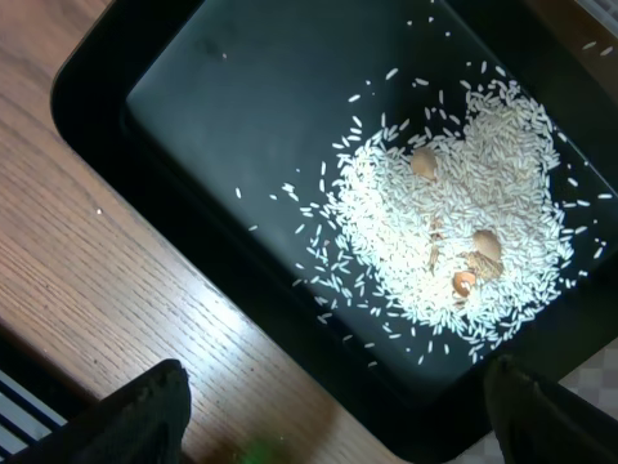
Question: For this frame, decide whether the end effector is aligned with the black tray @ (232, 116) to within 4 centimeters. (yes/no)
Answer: no

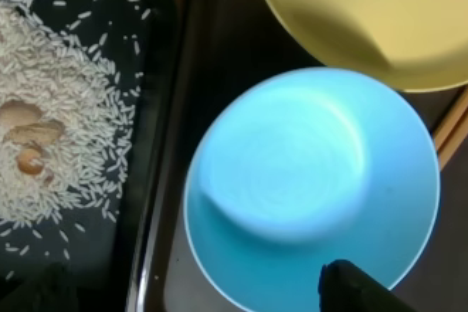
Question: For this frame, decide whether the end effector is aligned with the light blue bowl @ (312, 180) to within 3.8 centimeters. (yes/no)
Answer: no

